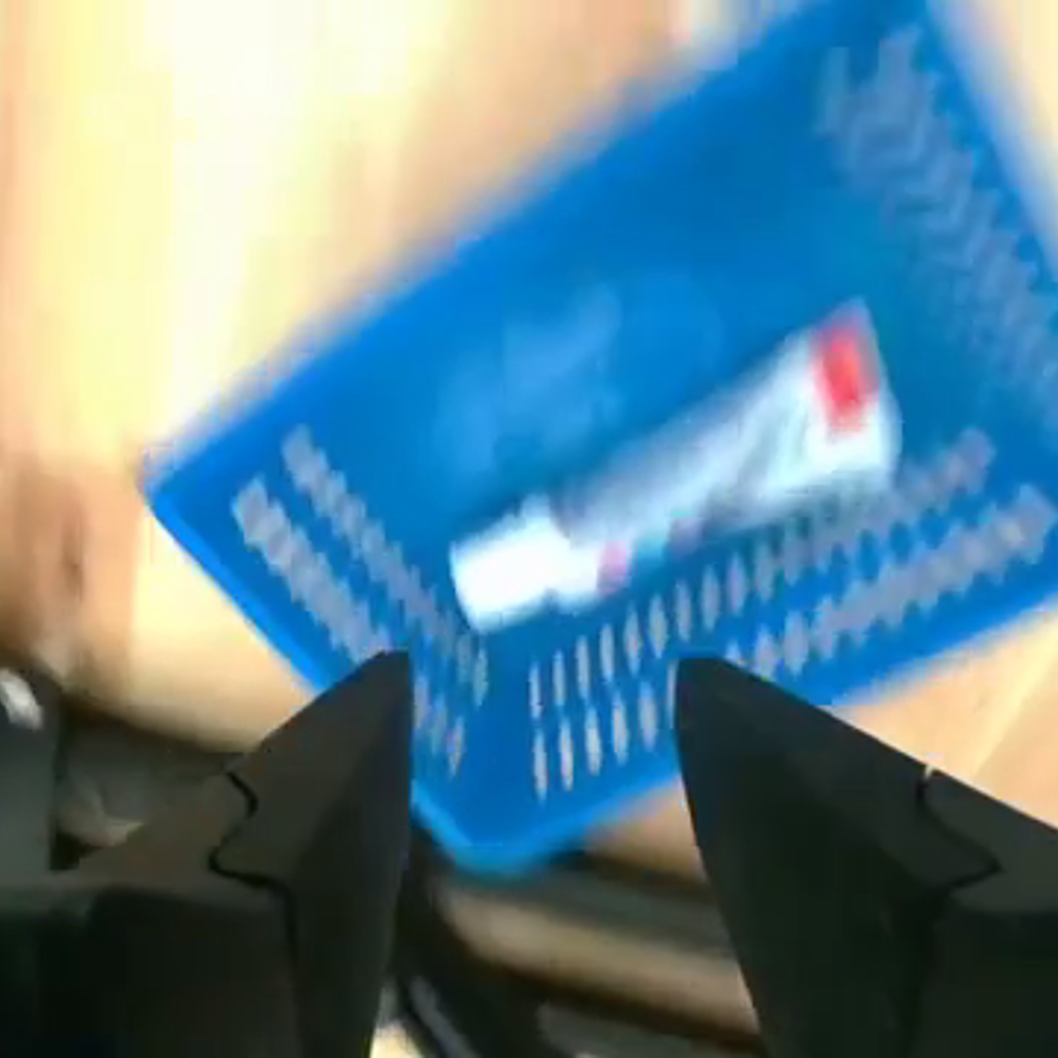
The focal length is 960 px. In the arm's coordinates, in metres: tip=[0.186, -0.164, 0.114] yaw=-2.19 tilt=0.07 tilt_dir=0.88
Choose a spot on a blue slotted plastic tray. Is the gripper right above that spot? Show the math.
Blue slotted plastic tray: pixel (545, 368)
Going straight down, the gripper lands at: (542, 448)
Gap right in the picture ≈ 0.000 m
Gap up in the picture ≈ 0.019 m
Picture right, in the arm's axes = (cos(yaw), sin(yaw)) = (cos(-2.19), sin(-2.19)) = (-0.580, -0.814)
Picture up, in the arm's axes = (-sin(yaw), cos(yaw)) = (0.814, -0.580)
Move = gap right × picture right + gap up × picture up = 0.000 × (-0.580, -0.814) + 0.019 × (0.814, -0.580) = (0.015, -0.011) m
Goal = tip + move = (0.186, -0.164) + (0.015, -0.011) = (0.201, -0.175) m
Length of the move = √(0.015² + (-0.011)²) = 0.019 m
Lined up (within 0.02 m)? 0.019 < 0.02, so yes
